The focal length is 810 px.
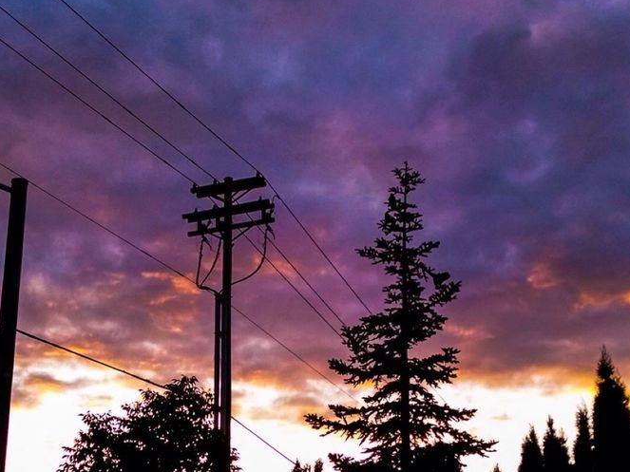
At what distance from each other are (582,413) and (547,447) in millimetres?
5230

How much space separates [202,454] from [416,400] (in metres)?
13.8

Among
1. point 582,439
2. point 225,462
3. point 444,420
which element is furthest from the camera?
point 582,439

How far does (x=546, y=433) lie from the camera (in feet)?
168

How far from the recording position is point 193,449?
2241cm

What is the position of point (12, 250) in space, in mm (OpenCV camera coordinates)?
(-5533, 277, 15481)

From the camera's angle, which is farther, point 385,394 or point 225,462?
point 385,394

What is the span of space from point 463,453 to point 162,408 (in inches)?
614

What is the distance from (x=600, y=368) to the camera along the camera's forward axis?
3562cm

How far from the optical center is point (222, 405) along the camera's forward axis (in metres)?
22.3

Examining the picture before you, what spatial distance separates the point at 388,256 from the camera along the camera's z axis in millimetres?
36746

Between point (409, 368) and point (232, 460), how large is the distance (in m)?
13.6

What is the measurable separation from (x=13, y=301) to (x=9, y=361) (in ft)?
3.80

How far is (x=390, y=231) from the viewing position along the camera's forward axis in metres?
37.5

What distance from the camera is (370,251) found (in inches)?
1450

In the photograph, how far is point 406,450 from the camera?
33165 mm

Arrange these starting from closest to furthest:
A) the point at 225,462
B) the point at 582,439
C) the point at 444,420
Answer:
1. the point at 225,462
2. the point at 444,420
3. the point at 582,439

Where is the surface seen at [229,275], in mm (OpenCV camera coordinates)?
(-2506, 1192, 24221)

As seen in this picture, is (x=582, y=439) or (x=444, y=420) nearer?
(x=444, y=420)

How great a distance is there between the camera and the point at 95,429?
2277 centimetres

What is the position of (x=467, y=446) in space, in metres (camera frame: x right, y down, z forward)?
(6.50, 8.98, 33.56)

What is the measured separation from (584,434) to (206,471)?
28.8 metres
